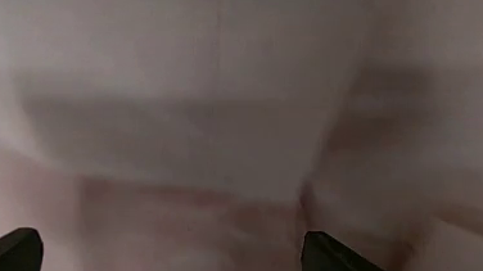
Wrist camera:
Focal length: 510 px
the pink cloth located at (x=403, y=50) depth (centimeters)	11.7
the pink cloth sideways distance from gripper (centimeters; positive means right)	5.6
